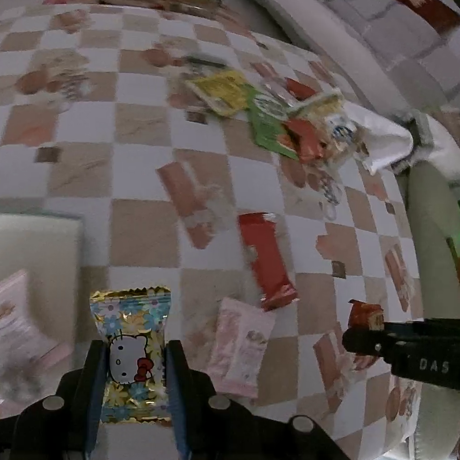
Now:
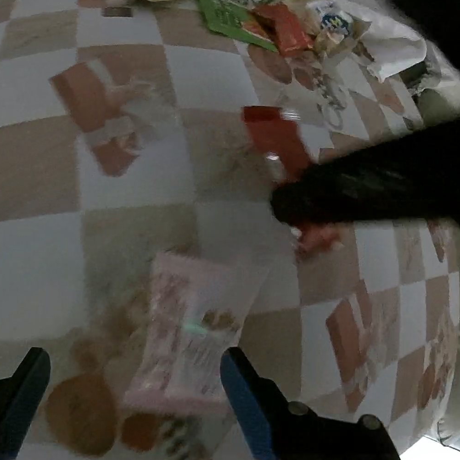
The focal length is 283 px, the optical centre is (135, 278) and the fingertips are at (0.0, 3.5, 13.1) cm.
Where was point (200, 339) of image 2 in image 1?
[245, 346]
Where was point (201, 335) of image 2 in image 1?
[246, 344]
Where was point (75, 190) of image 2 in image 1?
[177, 254]
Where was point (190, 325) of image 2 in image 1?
[240, 338]
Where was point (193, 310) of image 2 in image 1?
[242, 330]
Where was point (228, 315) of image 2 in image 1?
[260, 334]
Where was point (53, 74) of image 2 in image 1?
[158, 166]
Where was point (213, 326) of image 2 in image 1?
[252, 339]
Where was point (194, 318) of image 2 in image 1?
[243, 334]
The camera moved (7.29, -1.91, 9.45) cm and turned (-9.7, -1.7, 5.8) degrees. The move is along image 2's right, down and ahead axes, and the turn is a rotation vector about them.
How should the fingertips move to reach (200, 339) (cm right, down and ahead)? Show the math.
Same point in image 1: (245, 346)
Lens distortion: too large to triangulate
Estimated depth ≈ 13.1 cm
Right of the camera = (x − centre x) × depth ÷ focal length = (200 − 135) × 13.1 ÷ 283 = 3.0 cm
Down from the camera = (y − centre y) × depth ÷ focal length = (339 − 278) × 13.1 ÷ 283 = 2.8 cm
Offset = (right, down, depth) − fingertips = (3.0, 2.8, 13.1) − (0.0, 3.5, 13.1) = (3.0, -0.7, 0.0) cm
Between the fingers? maybe
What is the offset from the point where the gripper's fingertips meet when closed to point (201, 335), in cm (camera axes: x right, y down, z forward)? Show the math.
Same point in image 1: (246, 344)
Lens distortion: too large to triangulate
Estimated depth ≈ 13.1 cm
Right of the camera ≈ 3.2 cm
Down from the camera ≈ 2.7 cm
Offset = (right, down, depth) − fingertips = (3.2, 2.7, 13.1) − (0.0, 3.5, 13.1) = (3.2, -0.8, 0.0) cm
Between the fingers? maybe
